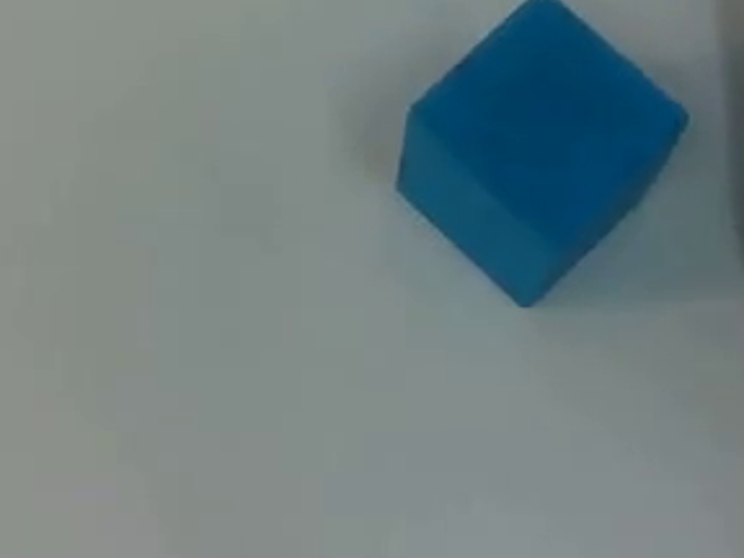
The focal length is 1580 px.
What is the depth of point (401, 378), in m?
0.406
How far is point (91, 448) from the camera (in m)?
0.396
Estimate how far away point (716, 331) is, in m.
0.415
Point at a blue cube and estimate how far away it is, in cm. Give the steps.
Position in the image: (546, 135)
Edge pixels: (447, 236), (619, 54)
Size in pixels = √((619 − 447)² + (236 − 54)²) = 250 px
Physical size ≈ 6.4 cm
Distance from the camera = focal length × physical size ÷ size in pixels = 1580 × 6.4 ÷ 250 = 40.4 cm
